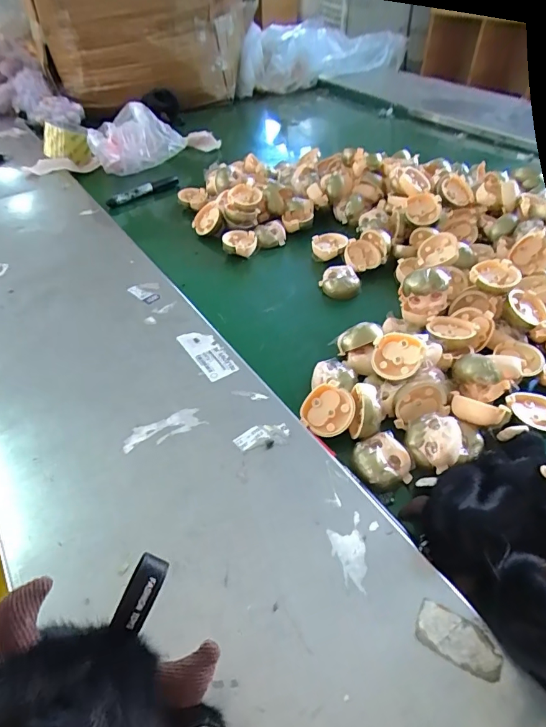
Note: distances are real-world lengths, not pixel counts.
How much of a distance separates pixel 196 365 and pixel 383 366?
184 mm

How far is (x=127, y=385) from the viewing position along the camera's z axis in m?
0.42

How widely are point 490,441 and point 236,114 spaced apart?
1.20m

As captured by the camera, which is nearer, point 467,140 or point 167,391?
point 167,391

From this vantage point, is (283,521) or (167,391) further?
(167,391)

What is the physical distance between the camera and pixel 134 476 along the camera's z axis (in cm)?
34.9

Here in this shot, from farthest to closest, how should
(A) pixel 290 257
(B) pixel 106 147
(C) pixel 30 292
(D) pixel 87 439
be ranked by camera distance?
(B) pixel 106 147
(A) pixel 290 257
(C) pixel 30 292
(D) pixel 87 439

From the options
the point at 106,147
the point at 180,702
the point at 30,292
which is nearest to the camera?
the point at 180,702

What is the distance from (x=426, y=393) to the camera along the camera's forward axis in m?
0.40

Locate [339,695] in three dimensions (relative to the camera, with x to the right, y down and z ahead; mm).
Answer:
(38, 188, 248)

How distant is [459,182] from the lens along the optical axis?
654 mm

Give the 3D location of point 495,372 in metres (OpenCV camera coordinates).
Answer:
(0.202, 0.008, 0.400)

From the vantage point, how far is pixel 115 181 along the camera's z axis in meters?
0.86

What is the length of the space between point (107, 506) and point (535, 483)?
325 mm

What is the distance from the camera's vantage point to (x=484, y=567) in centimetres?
29.3

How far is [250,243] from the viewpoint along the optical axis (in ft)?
2.04

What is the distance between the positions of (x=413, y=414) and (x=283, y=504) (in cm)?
15.4

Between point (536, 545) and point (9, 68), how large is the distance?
125.1 cm

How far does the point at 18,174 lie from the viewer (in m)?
0.80

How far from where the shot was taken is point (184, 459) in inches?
14.19

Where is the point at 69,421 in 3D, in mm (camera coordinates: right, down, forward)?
(-180, 52, 390)

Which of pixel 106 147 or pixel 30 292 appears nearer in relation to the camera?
pixel 30 292

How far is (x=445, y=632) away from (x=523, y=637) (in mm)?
44
